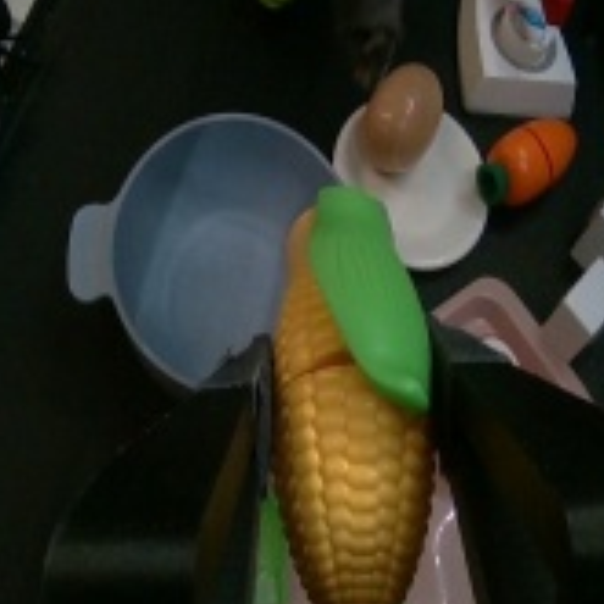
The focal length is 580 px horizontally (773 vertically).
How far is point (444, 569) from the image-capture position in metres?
0.30

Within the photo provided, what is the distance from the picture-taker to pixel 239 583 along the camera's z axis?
0.361 feet

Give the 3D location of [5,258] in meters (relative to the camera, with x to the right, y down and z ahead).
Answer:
(-0.178, -0.020, 0.348)

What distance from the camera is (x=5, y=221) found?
35.8cm

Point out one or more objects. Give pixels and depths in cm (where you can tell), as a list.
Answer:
- green husk strip (367, 298)
- pink board (514, 323): 35.1 cm

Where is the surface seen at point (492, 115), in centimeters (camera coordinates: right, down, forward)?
(14.5, -10.7, 43.3)

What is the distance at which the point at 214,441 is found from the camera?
95mm

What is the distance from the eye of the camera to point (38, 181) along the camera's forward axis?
1.222 feet

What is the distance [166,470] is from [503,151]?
1.122 feet

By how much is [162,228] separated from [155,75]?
0.439ft

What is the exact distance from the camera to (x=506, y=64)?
0.41 meters

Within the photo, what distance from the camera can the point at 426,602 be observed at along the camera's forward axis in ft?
0.97

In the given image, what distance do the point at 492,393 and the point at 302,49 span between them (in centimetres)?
38.1

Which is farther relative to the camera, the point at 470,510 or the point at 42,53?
the point at 42,53

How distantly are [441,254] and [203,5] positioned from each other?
0.24 metres

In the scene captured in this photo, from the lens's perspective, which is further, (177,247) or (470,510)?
(177,247)

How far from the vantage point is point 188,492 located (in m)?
0.08

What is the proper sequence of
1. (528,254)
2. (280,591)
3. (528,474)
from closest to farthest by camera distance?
(528,474) → (280,591) → (528,254)
